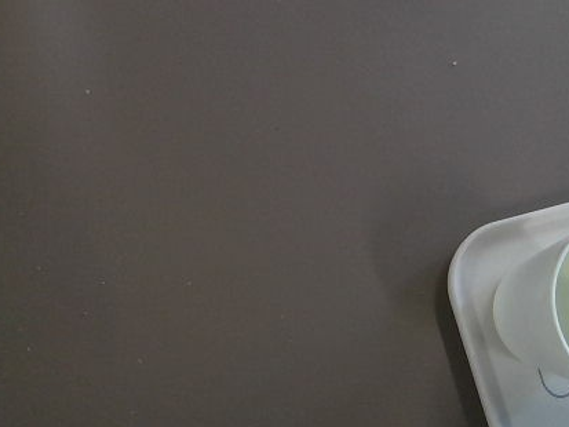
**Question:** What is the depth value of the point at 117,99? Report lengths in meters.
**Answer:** Roughly 0.339m

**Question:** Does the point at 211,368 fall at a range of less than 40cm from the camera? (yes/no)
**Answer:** Yes

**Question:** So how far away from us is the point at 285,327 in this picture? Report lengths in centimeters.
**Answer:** Roughly 32.7cm

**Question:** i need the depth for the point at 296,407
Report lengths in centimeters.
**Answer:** Roughly 32.0cm

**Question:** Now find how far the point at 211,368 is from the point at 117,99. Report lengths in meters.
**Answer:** Roughly 0.147m

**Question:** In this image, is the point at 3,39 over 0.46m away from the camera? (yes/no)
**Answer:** No

